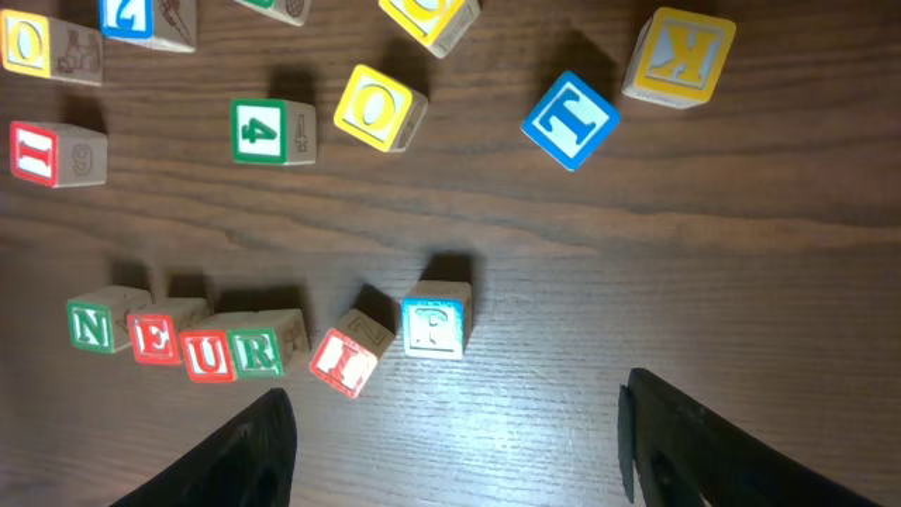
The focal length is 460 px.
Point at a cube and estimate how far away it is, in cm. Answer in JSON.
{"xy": [380, 113], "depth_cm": 20.4}
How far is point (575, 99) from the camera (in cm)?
18.7
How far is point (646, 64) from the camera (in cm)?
17.8
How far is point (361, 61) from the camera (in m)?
0.231
